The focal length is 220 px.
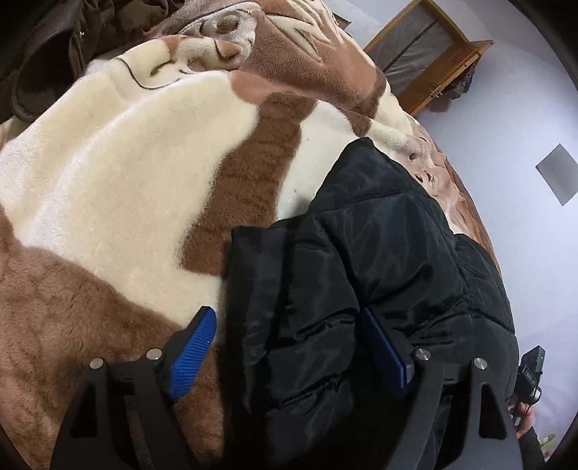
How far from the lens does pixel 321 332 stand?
0.10 meters

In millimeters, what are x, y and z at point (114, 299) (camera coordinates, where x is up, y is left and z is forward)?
(-27, 91, 90)

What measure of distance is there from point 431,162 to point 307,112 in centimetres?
52.1

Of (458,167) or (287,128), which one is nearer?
(287,128)

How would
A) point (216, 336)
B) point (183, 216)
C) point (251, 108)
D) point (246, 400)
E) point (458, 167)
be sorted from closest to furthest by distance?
point (246, 400)
point (216, 336)
point (183, 216)
point (251, 108)
point (458, 167)

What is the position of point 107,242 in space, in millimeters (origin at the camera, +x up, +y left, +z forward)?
(3, 101, 97)

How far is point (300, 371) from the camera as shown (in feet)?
0.29

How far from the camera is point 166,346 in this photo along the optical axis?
2.92 inches

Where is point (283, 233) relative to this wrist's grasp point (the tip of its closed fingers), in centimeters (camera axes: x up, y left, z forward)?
(4.3, 0.1, 0.6)

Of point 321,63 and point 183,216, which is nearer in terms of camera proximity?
point 183,216

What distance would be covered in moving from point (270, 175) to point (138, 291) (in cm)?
14.7

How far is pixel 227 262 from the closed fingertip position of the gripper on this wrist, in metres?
0.04

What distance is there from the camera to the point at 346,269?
0.12m

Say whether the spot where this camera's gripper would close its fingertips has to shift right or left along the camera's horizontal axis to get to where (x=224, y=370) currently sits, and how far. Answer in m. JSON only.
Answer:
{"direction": "left", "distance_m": 0.033}

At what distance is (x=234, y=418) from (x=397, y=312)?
110 millimetres

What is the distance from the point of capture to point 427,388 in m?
0.05

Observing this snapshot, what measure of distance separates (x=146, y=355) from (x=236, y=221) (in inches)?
4.44

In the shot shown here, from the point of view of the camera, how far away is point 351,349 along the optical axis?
0.337ft

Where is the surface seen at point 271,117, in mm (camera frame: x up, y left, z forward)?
(158, 17, 236)

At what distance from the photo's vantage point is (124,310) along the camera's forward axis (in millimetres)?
92

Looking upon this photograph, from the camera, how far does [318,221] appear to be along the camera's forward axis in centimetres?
12.1

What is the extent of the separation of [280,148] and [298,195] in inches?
2.31

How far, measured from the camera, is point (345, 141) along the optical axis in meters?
0.31

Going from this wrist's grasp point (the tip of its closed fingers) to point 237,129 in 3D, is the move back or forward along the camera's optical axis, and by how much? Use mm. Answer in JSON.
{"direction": "forward", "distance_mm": 71}

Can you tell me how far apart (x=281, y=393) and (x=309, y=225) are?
0.282ft

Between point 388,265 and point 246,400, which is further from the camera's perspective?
point 388,265

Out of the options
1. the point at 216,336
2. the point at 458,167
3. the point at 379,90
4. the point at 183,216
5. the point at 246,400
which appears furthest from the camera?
the point at 458,167
